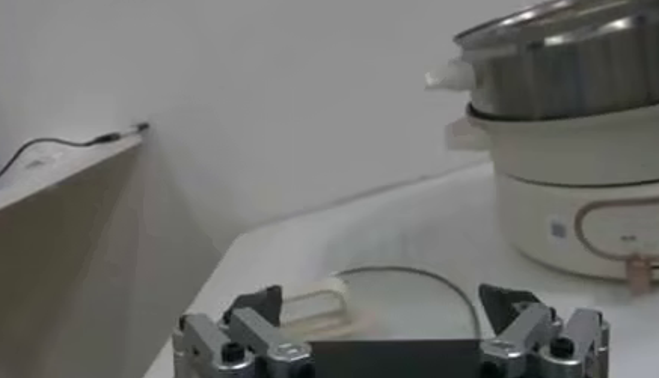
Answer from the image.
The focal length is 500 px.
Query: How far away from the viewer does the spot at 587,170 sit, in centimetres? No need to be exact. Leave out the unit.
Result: 36
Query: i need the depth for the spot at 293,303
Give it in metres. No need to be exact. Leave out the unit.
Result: 0.42
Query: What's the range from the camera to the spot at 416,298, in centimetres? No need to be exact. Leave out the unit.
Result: 48
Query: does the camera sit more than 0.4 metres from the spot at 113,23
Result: yes
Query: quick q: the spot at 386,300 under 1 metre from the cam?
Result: yes
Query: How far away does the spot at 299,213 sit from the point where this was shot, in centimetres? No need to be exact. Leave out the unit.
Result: 84
